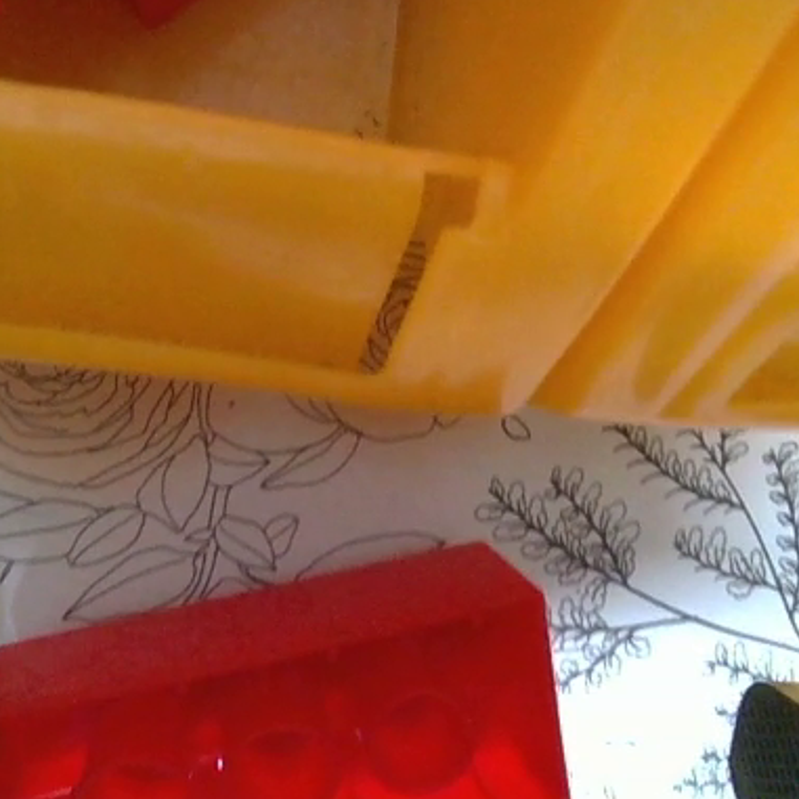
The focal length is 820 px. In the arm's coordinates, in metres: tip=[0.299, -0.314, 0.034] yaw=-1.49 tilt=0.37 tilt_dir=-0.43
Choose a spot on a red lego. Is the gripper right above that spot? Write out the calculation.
Red lego: at (275, 728)
Going straight down, the gripper lands at: (347, 725)
Offset right in the picture ≈ -0.009 m
Offset up in the picture ≈ 0.003 m
Picture right, in the arm's axes = (cos(yaw), sin(yaw)) = (cos(-1.49), sin(-1.49)) = (0.081, -0.997)
Picture up, in the arm's axes = (-sin(yaw), cos(yaw)) = (0.997, 0.081)
Move = offset right × picture right + offset up × picture up = -0.009 × (0.081, -0.997) + 0.003 × (0.997, 0.081) = (0.002, 0.009) m
Target = tip + move = (0.299, -0.314) + (0.002, 0.009) = (0.301, -0.305) m
Distance to move = √(0.002² + 0.009²) = 0.009 m
Lined up (within 0.02 m)? 0.009 < 0.02, so yes
